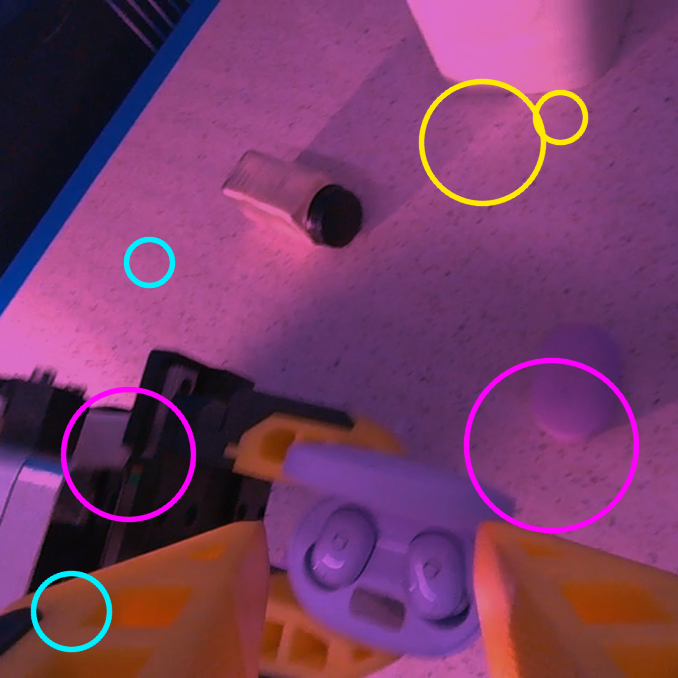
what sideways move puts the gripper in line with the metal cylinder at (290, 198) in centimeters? Best guess: 5.2 cm to the left.
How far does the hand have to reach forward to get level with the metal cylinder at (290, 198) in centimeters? 31.5 cm.
